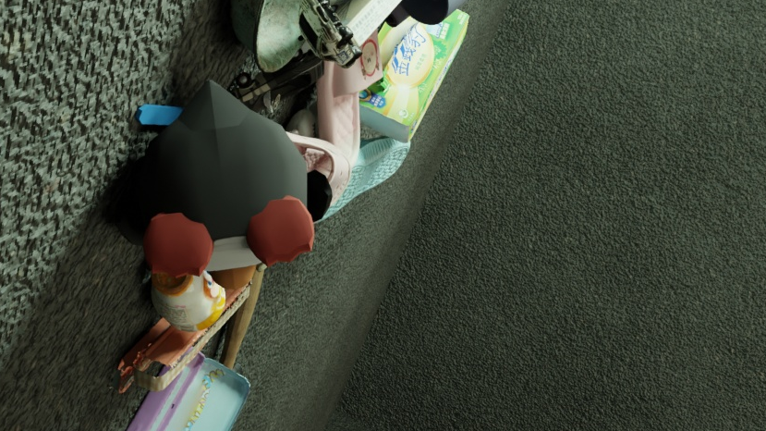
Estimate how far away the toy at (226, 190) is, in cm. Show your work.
Edge pixels: (114, 213), (310, 215)
True span ≈ 15.8 cm
Span in the image = √((310 − 114)² + (215 − 213)²) = 196 px
Focal length ≈ 850 px
Depth = focal length × true span / span in the image = 850 × 15.8 / 196 = 68.5 cm
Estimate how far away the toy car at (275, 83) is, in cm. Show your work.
Edge pixels: (229, 91), (322, 60)
True span ≈ 8.8 cm
Span in the image = √((322 − 229)² + (91 − 60)²) = 98 px
Depth = focal length × true span / span in the image = 850 × 8.8 / 98 = 76.3 cm
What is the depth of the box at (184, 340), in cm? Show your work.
Edge pixels: (250, 285), (148, 388)
True span ≈ 14.5 cm
Span in the image = √((250 − 148)² + (388 − 285)²) = 145 px
Depth = focal length × true span / span in the image = 850 × 14.5 / 145 = 85.0 cm
